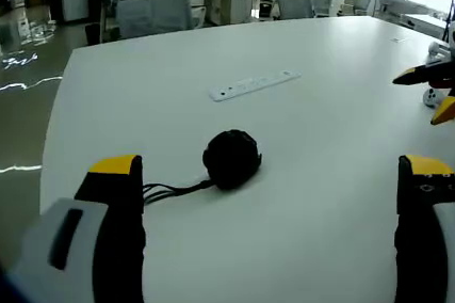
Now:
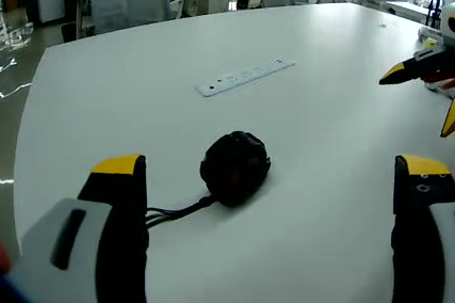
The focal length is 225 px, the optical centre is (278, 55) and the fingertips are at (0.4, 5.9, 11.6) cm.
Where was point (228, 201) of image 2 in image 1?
[224, 186]
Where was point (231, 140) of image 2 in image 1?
[228, 135]
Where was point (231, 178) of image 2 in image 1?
[227, 167]
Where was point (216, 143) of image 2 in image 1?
[216, 137]
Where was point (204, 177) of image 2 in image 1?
[205, 164]
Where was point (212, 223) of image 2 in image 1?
[210, 202]
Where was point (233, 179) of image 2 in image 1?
[229, 168]
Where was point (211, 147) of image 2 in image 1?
[212, 140]
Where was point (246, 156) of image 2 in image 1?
[241, 150]
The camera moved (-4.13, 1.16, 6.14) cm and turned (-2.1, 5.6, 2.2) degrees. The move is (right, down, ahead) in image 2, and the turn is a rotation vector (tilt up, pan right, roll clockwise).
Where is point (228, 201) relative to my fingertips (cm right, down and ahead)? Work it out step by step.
Same point in image 1: (224, 186)
Lens distortion: noticeable, but triangulation still works here
Without the rotation = (224, 186) rotated by (2.1, -5.6, -2.2) degrees = (207, 181)
Parallax in x = 207 − 228 = -21 px
Pixels from centre = 207 − 278 = -71 px
Depth = (focal length × move right − pixels from centre × move ahead) / parallax = (225 × (-4.13) − (-71) × 6.14) / (-21) = (-929.25 − (-435.94)) / (-21) = -493.31 / (-21) = 23.5 cm
Right of the camera ≈ -6.3 cm
Down from the camera ≈ 18.4 cm
From the fingertips = (right, down, depth) − fingertips = (-6.3, 18.4, 23.5) − (0.4, 5.9, 11.6) = (-6.7, 12.5, 11.9) cm
Would closing now pinch that exact spot? no
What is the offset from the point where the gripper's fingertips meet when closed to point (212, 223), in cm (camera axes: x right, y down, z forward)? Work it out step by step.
Same point in image 1: (210, 202)
Lens distortion: too large to triangulate
Depth by eye ≈ 20.4 cm
Right of the camera ≈ -7.9 cm
Down from the camera ≈ 20.1 cm
From the fingertips = (right, down, depth) − fingertips = (-7.9, 20.1, 20.4) − (0.4, 5.9, 11.6) = (-8.3, 14.2, 8.8) cm
Would closing now pinch that exact spot? no
